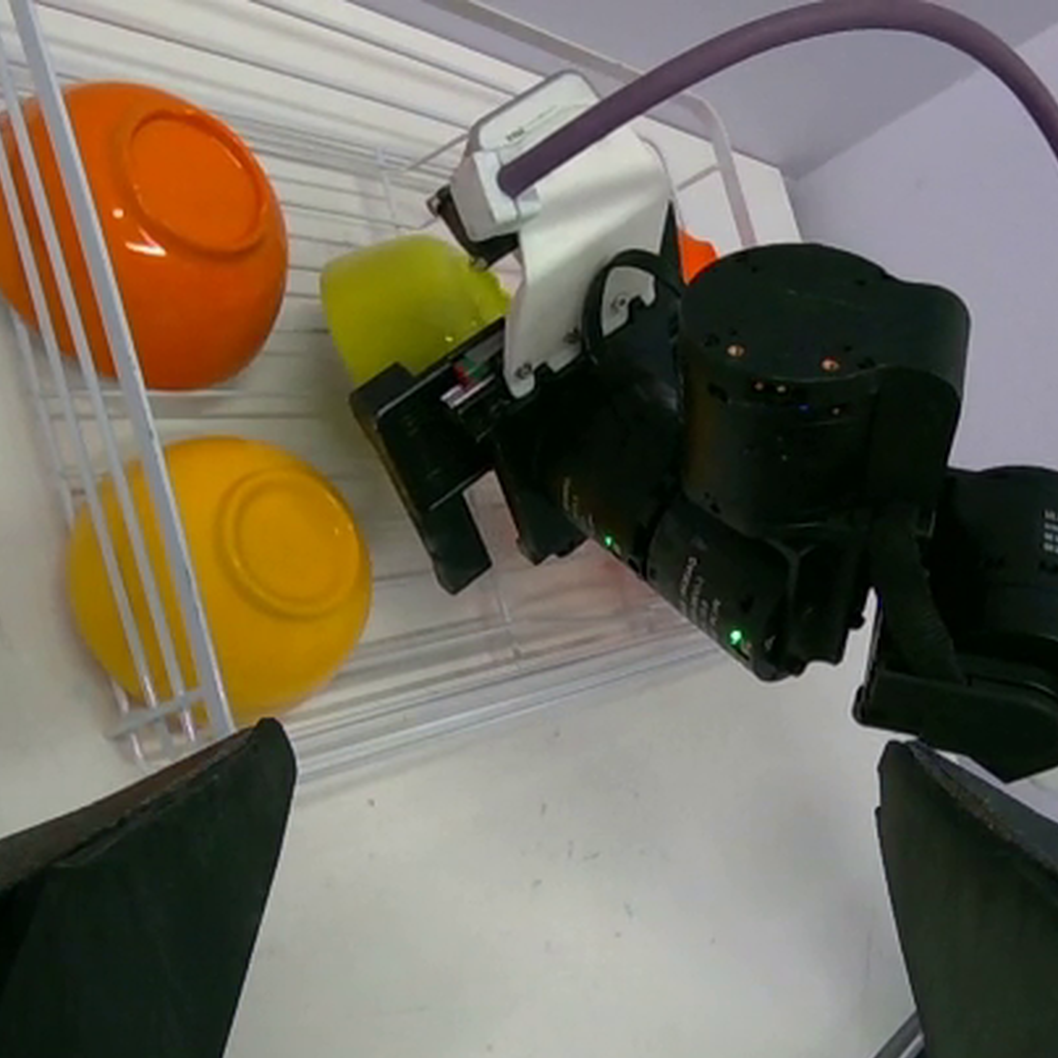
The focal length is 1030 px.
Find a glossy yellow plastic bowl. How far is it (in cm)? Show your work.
Location: (407, 299)
Edge pixels: (330, 331), (494, 276)
Size in pixels = √((494 - 330)² + (331 - 276)²) = 173 px
Real size ≈ 7.2 cm
Distance from the camera = focal length · real size / size in pixels = 1030 · 7.2 / 173 = 42.9 cm
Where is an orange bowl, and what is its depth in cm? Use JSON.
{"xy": [187, 202], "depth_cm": 36.4}
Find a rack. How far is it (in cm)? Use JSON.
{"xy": [354, 106], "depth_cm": 53.8}
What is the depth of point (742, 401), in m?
0.242
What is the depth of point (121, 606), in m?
0.345
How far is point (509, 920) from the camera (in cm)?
49.5
